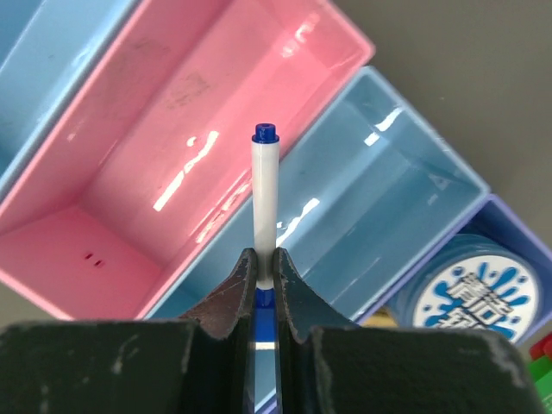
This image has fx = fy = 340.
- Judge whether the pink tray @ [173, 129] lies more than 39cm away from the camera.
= nope
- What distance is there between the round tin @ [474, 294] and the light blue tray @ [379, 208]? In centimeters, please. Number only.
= 6.9
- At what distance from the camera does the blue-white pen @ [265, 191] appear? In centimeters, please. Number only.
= 13.3
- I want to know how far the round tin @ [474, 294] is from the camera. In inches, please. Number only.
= 5.9
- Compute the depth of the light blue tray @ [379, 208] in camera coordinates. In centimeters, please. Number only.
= 20.0
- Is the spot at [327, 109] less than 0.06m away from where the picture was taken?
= nope
